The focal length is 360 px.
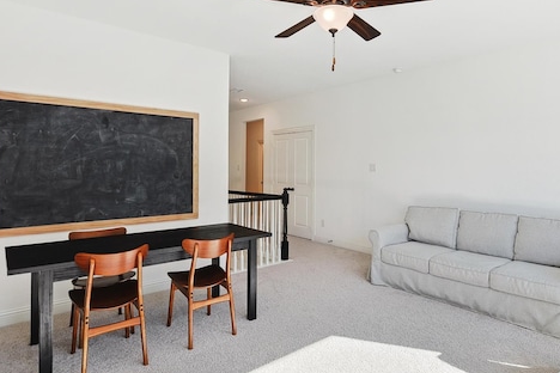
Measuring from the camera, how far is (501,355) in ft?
8.32

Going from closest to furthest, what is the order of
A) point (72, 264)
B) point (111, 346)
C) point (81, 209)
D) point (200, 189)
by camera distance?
1. point (72, 264)
2. point (111, 346)
3. point (81, 209)
4. point (200, 189)

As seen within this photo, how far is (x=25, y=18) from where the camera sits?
129 inches

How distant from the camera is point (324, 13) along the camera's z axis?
2304 mm

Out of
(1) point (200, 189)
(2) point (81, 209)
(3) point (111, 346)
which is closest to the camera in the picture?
(3) point (111, 346)

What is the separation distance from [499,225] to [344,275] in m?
1.86

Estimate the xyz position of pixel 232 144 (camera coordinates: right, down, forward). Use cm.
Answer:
(-109, -103, 885)

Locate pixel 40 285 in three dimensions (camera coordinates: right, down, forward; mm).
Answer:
(-1442, 592, 2416)

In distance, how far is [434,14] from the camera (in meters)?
3.00

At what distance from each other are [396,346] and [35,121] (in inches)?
139

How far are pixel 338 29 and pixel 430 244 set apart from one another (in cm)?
280

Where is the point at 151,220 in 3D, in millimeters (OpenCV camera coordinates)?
(-1335, 349, 4036)

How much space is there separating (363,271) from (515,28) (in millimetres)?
3190

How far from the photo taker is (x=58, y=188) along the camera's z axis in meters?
3.50

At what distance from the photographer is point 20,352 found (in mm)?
2884

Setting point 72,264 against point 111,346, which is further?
point 111,346

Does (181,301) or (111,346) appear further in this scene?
(181,301)

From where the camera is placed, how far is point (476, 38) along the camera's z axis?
3.53 meters

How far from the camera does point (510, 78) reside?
12.4ft

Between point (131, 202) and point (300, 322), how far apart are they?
2091 millimetres

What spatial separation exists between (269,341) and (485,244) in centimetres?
243

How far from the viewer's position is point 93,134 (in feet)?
12.0

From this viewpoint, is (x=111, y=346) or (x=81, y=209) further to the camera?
(x=81, y=209)
